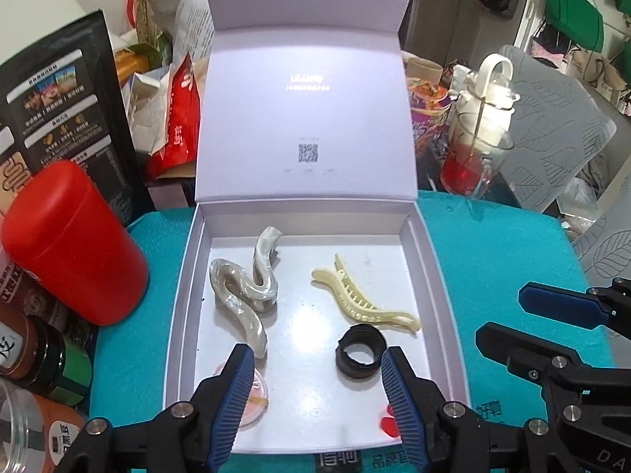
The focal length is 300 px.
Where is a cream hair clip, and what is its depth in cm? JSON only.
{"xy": [363, 304], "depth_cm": 27.4}
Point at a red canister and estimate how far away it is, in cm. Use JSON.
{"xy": [71, 245], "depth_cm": 18.2}
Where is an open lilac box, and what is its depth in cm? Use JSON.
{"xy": [182, 304], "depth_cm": 23.6}
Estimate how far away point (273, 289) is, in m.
0.260
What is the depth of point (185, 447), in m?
0.067
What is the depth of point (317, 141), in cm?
28.1
